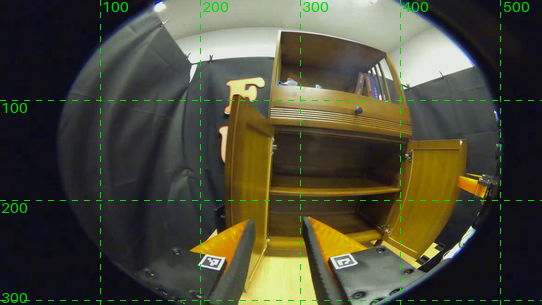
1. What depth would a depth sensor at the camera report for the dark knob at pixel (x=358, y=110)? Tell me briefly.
I'd estimate 39.4 cm.
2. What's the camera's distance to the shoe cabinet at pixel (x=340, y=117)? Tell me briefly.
41.2 cm, roughly.
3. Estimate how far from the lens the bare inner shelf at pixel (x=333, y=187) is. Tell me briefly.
It's roughly 51.0 cm from the lens.
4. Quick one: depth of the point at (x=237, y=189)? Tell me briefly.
Roughly 20.0 cm.
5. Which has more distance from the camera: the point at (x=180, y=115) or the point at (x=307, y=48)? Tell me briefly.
The point at (x=180, y=115) is farther.
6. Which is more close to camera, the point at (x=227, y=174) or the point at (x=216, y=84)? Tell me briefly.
The point at (x=227, y=174) is nearer.
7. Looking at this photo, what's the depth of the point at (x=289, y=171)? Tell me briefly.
Maybe 78.3 cm.
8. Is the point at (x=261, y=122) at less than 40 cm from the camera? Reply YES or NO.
YES
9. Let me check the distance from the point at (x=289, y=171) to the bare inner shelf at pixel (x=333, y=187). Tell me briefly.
Roughly 30.7 cm in a straight line.
